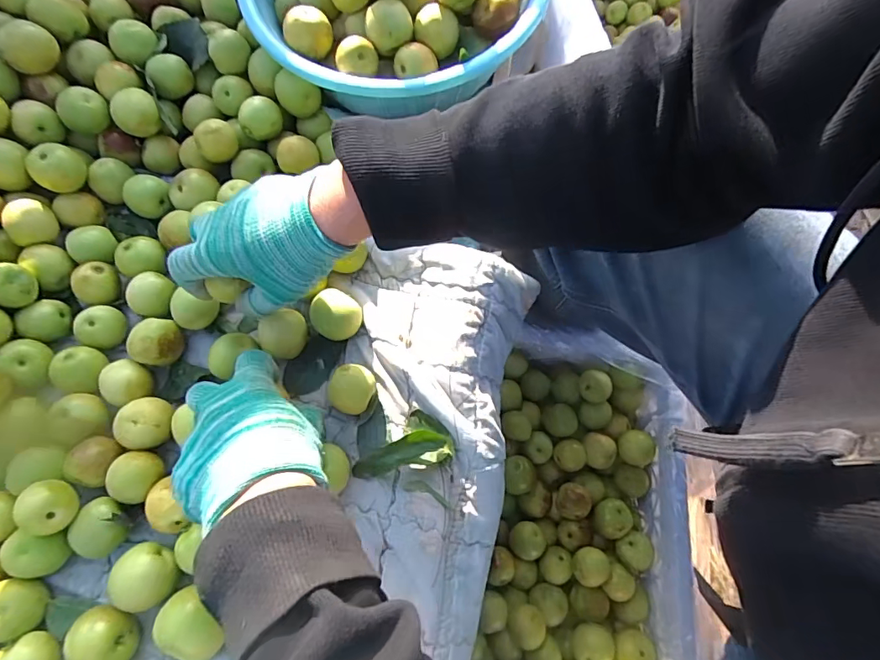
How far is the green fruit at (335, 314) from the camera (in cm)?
37.9
